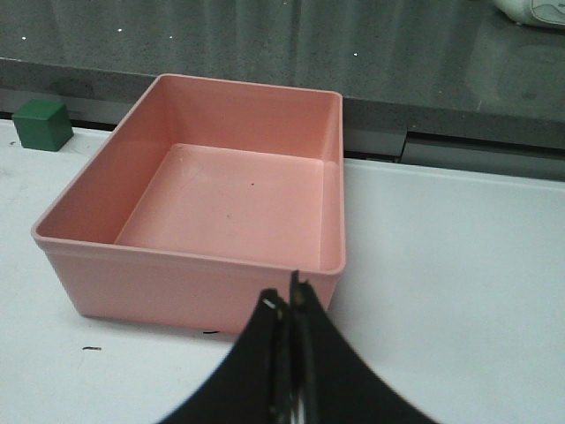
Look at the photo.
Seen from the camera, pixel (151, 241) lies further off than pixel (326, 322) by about thirty-eight centimetres.
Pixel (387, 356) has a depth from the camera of thirty-eight centimetres.
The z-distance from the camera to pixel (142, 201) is fifty-two centimetres.
